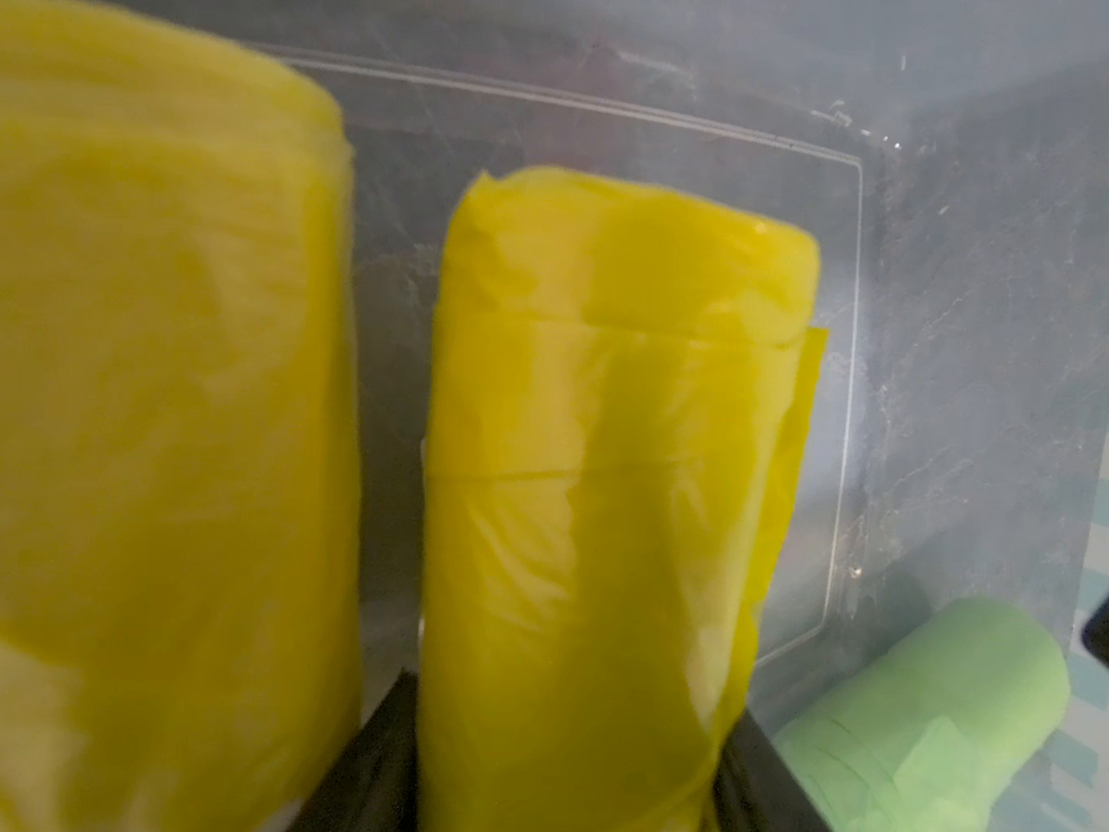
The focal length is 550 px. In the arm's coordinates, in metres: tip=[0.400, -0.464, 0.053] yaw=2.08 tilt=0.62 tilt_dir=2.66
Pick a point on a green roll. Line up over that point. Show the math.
Green roll: pixel (905, 754)
Going straight down, the gripper lands at: (549, 709)
Error right in the picture ≈ 0.121 m
Error up in the picture ≈ -0.057 m
Picture right, in the arm's axes = (cos(yaw), sin(yaw)) = (cos(2.08), sin(2.08)) = (-0.487, 0.873)
Picture up, in the arm's axes = (-sin(yaw), cos(yaw)) = (-0.873, -0.487)
Move = error right × picture right + error up × picture up = 0.121 × (-0.487, 0.873) + (-0.057) × (-0.873, -0.487) = (-0.009, 0.133) m
Target = tip + move = (0.400, -0.464) + (-0.009, 0.133) = (0.391, -0.331) m
Distance to move = √((-0.009)² + 0.133²) = 0.133 m
Lined up already (within 0.02 m)? 0.133 ≥ 0.02, so no
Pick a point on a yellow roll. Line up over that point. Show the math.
Yellow roll: pixel (626, 352)
Going straight down, the gripper lands at: (549, 709)
Error right in the picture ≈ -0.008 m, after correcting for the viewing angle (in raw pixels, the point is right of the landing spot)
Error up in the picture ≈ 0.060 m
Picture right, in the arm's axes = (cos(yaw), sin(yaw)) = (cos(2.08), sin(2.08)) = (-0.487, 0.873)
Picture up, in the arm's axes = (-sin(yaw), cos(yaw)) = (-0.873, -0.487)
Move = error right × picture right + error up × picture up = -0.008 × (-0.487, 0.873) + 0.060 × (-0.873, -0.487) = (-0.048, -0.036) m
Target = tip + move = (0.400, -0.464) + (-0.048, -0.036) = (0.352, -0.500) m
Distance to move = √((-0.048)² + (-0.036)²) = 0.060 m
Lined up already (within 0.02 m)? 0.060 ≥ 0.02, so no
